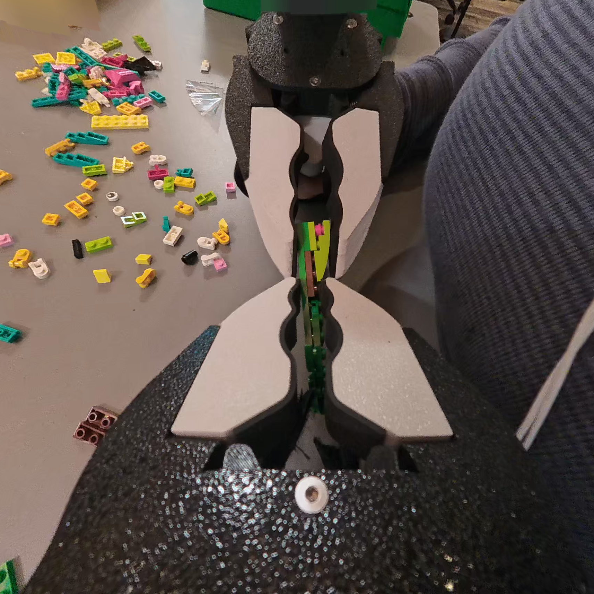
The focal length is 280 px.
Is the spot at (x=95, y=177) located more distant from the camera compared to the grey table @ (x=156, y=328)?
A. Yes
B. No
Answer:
A. Yes
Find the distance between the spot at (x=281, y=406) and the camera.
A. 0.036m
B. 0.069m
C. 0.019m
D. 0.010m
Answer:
B. 0.069m
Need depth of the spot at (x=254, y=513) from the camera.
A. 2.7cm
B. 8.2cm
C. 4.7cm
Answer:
C. 4.7cm
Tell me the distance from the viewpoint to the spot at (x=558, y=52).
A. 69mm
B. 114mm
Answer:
B. 114mm
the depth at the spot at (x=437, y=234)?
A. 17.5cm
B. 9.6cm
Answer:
A. 17.5cm
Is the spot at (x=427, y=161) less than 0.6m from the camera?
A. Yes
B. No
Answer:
A. Yes
